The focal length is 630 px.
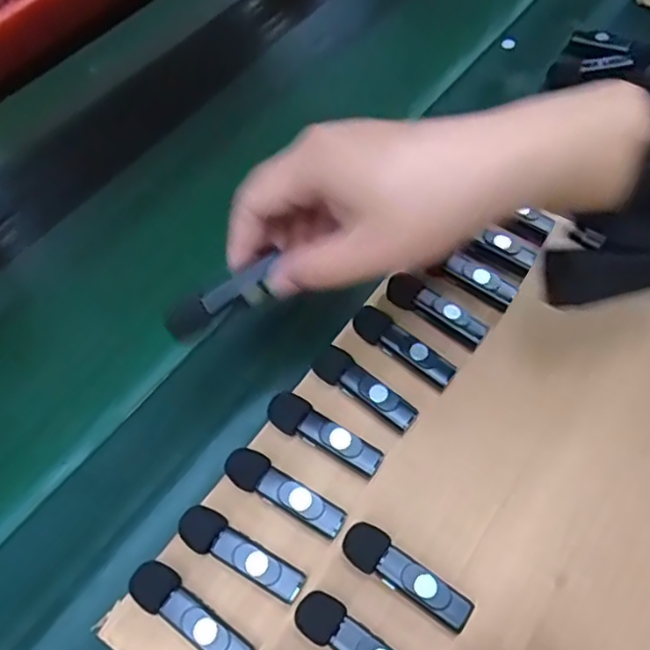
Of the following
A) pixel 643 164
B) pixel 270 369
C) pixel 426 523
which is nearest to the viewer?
pixel 643 164

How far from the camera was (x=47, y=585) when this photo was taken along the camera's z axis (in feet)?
0.99

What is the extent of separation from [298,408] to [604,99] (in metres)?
0.20

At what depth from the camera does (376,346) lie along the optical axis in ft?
1.17

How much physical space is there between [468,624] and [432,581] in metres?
0.03

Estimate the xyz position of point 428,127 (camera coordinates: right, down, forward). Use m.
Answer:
(0.043, -0.082, 0.260)

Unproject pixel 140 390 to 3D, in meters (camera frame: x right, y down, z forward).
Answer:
(-0.105, 0.037, 0.359)

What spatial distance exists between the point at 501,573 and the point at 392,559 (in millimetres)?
54

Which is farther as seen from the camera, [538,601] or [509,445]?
[509,445]

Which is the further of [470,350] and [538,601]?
[470,350]

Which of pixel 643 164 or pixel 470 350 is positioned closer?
pixel 643 164

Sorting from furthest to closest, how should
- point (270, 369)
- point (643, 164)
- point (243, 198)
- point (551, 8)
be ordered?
point (551, 8) > point (270, 369) > point (243, 198) > point (643, 164)

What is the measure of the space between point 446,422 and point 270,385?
0.10 metres

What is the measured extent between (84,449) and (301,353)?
5.15 inches

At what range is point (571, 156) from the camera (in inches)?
9.78

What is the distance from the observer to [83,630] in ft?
0.95

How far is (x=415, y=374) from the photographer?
346 mm

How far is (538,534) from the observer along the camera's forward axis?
30.6 cm

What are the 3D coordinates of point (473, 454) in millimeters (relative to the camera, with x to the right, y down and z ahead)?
(77, 68, 328)

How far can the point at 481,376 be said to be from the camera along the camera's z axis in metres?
0.34

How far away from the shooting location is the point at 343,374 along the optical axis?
1.118ft

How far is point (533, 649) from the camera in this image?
0.28m

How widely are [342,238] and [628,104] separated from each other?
0.409ft
